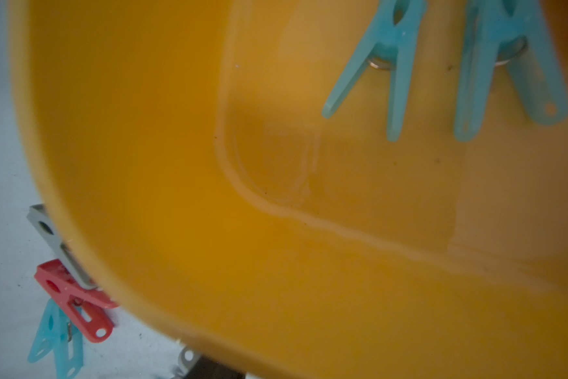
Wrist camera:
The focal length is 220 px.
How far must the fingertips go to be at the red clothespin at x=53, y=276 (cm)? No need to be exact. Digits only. 15
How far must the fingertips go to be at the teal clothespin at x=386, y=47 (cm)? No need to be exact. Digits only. 11
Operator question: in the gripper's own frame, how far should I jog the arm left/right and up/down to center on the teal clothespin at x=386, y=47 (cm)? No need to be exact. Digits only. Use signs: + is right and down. [3, -10]
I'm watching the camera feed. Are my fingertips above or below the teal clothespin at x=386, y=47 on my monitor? below
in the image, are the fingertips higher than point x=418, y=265 no
